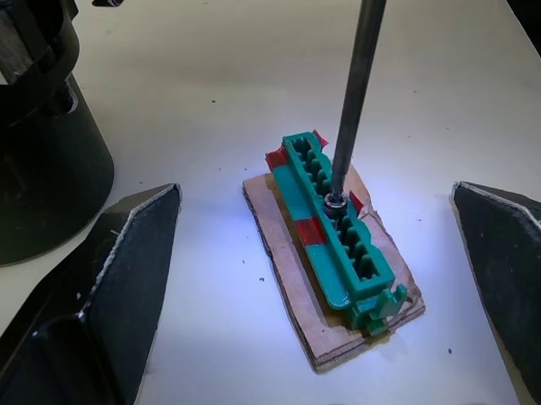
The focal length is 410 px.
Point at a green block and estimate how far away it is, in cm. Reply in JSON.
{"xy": [353, 273], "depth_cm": 8.0}
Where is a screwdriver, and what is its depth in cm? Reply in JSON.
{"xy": [338, 198], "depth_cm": 8.7}
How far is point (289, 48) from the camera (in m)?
0.159
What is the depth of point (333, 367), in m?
0.085
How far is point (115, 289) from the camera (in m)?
0.064
